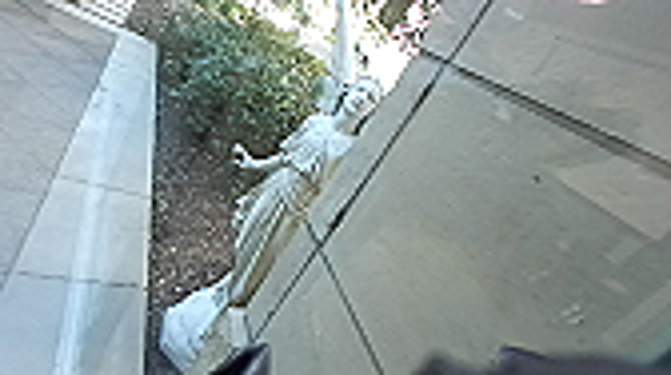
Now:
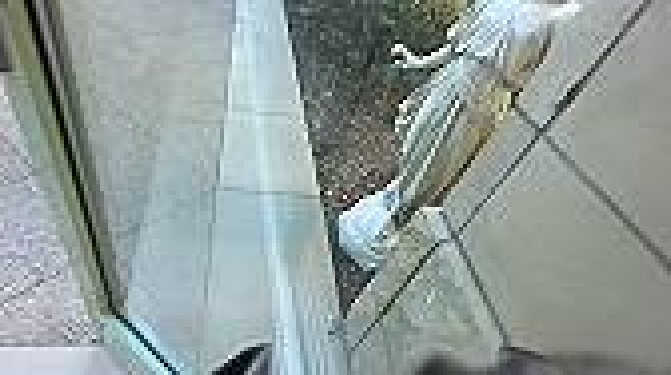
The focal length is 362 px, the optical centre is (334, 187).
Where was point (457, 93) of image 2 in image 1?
[281, 198]
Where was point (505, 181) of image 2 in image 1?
[293, 289]
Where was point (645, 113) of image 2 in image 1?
[378, 242]
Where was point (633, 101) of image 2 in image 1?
[373, 231]
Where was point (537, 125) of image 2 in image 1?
[318, 240]
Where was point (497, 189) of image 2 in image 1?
[285, 296]
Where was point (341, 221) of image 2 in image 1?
[168, 315]
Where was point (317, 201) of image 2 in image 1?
[144, 292]
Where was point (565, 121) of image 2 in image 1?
[334, 240]
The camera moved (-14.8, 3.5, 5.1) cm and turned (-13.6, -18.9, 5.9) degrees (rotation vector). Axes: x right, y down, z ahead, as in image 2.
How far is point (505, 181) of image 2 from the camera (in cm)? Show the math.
Same point in image 1: (293, 289)
Lens distortion: small
With the camera's turn undone = (293, 289) rotated by (13.6, 18.9, -5.9) degrees = (420, 198)
Parallax in x = 420 − 505 = -85 px
Pixels from centre = 420 − 334 = 86 px
Depth = (focal length × move right − pixels from centre × move ahead) ÷ parallax = (362 × (-14.8) − 86 × 5.1) ÷ (-85) = (-5357.6 − 438.6) ÷ (-85) = -5796.2 ÷ (-85) = 68.2 cm
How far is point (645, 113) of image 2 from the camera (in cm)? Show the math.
Same point in image 1: (378, 242)
Lens distortion: small
With the camera's turn undone = (378, 242) rotated by (13.6, 18.9, -5.9) degrees = (510, 144)
Parallax in x = 510 − 645 = -135 px
Pixels from centre = 510 − 334 = 176 px
Depth = (focal length × move right − pixels from centre × move ahead) ÷ parallax = (362 × (-14.8) − 176 × 5.1) ÷ (-135) = (-5357.6 − 897.6) ÷ (-135) = -6255.2 ÷ (-135) = 46.3 cm
